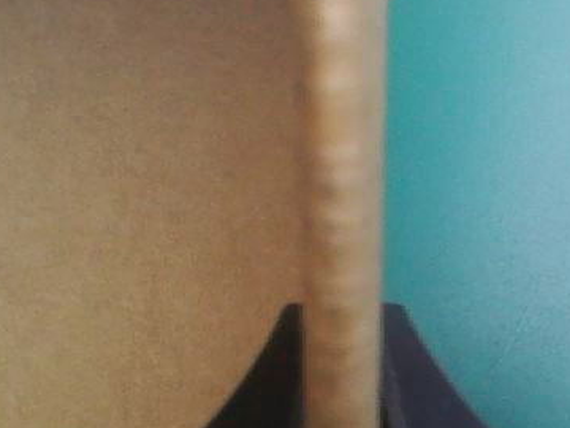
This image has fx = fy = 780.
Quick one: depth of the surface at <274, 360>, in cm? 10.1 cm
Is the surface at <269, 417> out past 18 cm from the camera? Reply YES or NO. NO
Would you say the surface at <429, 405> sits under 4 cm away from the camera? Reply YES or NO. NO
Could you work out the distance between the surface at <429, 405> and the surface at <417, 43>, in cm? 43.4 cm
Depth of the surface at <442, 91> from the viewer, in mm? 480 mm
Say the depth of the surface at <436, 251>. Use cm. 45.2 cm
